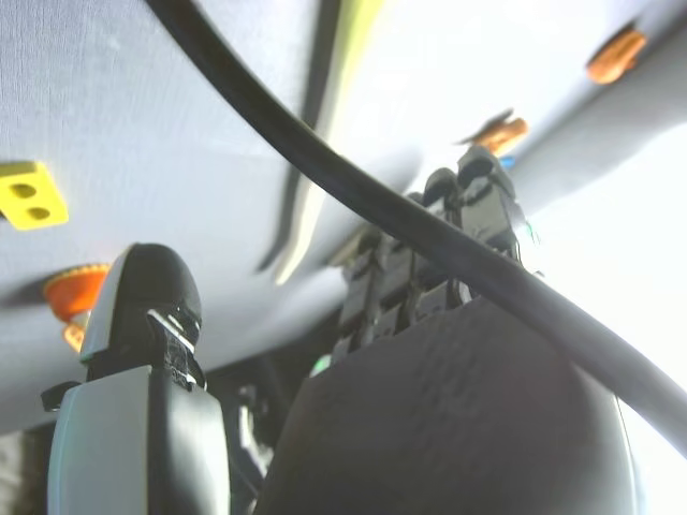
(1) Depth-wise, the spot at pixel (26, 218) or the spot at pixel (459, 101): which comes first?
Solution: The spot at pixel (26, 218) is the nearer one.
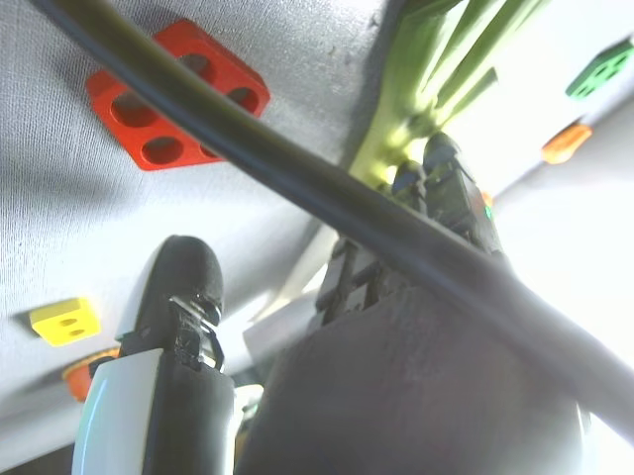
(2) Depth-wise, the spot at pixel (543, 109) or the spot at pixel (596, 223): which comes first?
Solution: The spot at pixel (543, 109) is the nearer one.
